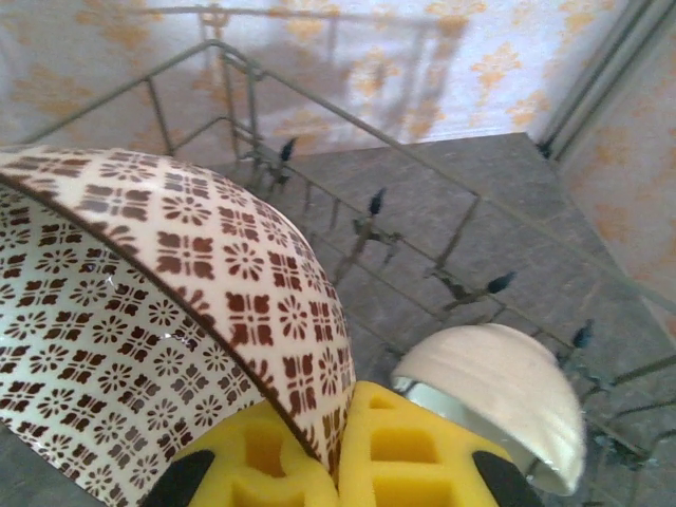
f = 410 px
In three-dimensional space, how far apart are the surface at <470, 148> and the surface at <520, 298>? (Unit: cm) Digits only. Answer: 20.7
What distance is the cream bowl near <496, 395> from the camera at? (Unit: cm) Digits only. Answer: 20.8
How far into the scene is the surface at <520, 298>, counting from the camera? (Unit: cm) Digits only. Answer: 40.3
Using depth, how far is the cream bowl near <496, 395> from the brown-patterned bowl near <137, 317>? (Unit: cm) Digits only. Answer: 17.1
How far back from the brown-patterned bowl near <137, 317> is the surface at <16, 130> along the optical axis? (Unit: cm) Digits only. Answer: 23.8
